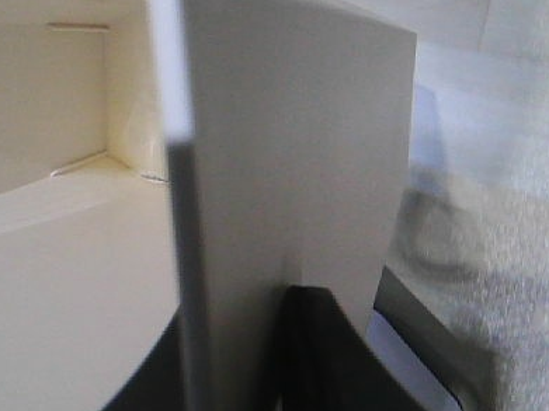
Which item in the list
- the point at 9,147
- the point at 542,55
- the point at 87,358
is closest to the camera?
the point at 87,358

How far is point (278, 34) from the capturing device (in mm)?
116

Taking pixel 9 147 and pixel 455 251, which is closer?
pixel 9 147

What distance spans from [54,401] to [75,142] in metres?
0.344

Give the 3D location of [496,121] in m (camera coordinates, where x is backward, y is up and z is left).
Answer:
(-0.722, 0.088, -0.228)

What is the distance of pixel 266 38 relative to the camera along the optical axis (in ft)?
0.357

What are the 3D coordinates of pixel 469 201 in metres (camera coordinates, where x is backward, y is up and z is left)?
(-0.752, 0.005, -0.208)

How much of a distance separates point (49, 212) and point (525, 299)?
0.501 m

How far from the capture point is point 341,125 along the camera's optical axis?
180 millimetres

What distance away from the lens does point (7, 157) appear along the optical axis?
1.673 feet

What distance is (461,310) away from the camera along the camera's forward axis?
780mm

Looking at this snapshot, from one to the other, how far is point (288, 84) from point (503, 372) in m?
0.717

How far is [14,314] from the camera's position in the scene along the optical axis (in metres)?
0.353

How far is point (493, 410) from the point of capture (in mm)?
779

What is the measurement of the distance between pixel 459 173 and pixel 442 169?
0.018 m

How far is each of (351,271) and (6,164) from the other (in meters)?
0.380

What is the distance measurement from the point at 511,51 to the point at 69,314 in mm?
538

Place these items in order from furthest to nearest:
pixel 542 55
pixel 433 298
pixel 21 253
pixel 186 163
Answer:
pixel 433 298 → pixel 542 55 → pixel 21 253 → pixel 186 163

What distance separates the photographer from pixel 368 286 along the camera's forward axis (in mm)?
247

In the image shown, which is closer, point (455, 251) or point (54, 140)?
point (54, 140)

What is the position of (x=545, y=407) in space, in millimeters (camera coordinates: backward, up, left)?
(-750, -210, -281)

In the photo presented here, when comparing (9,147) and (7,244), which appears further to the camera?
(9,147)

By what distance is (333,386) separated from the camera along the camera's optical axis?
0.087 meters
